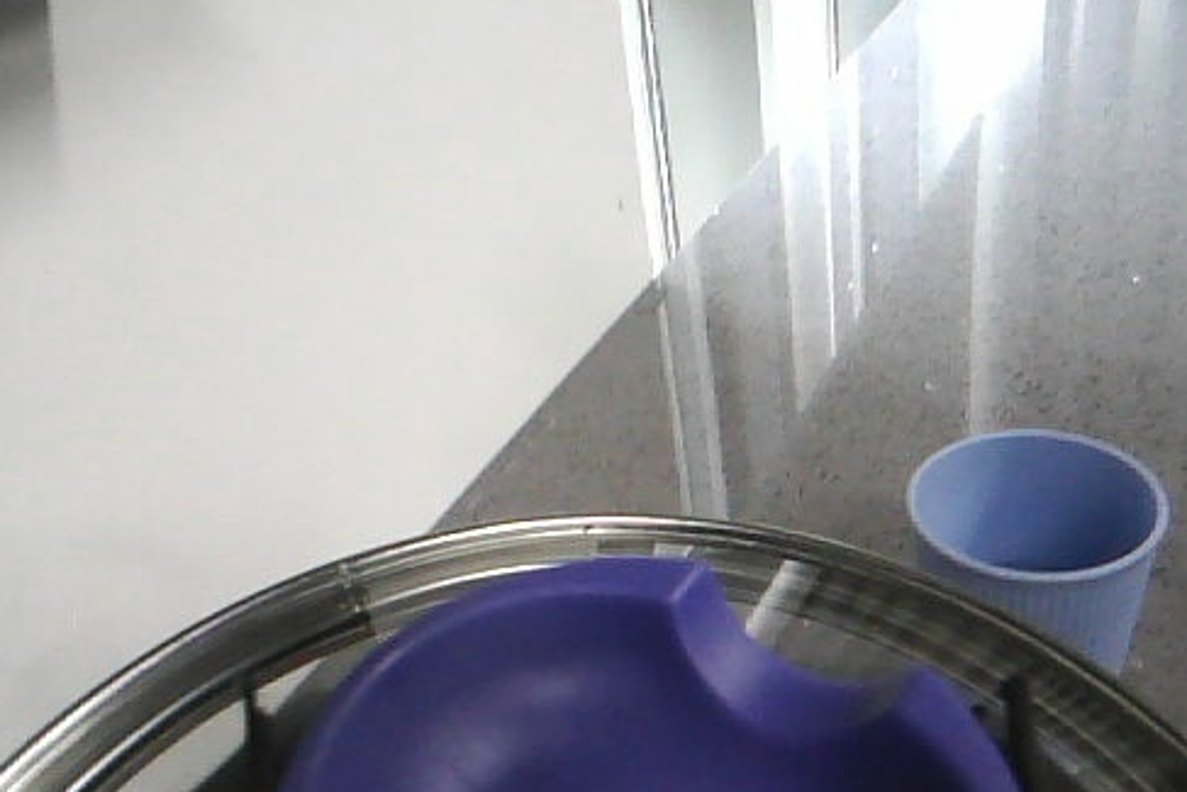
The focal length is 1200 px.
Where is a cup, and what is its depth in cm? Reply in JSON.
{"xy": [1046, 522], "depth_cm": 42.1}
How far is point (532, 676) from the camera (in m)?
0.108
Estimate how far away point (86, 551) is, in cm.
40.8
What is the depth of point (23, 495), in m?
0.382
